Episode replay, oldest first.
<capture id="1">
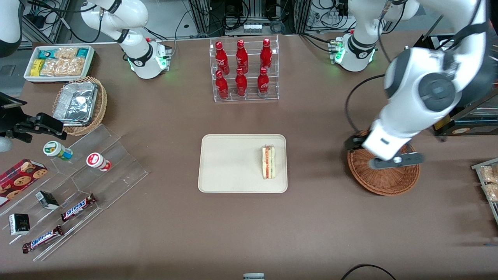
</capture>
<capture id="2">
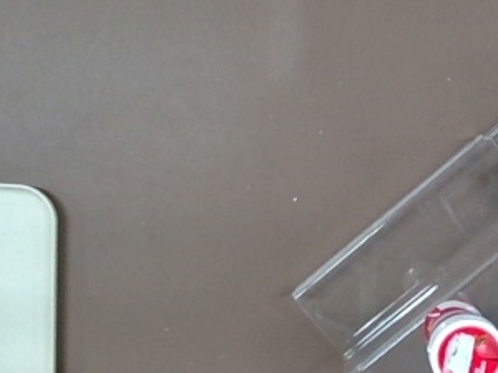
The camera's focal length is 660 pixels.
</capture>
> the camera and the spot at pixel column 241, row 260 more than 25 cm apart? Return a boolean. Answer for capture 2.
true
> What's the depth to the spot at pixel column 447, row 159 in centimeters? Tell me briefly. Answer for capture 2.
The spot at pixel column 447, row 159 sits about 58.1 cm away.
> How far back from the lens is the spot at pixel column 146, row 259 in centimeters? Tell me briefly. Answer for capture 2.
I'd say 63.9 cm.
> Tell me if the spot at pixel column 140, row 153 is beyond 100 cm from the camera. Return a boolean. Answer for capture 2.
false
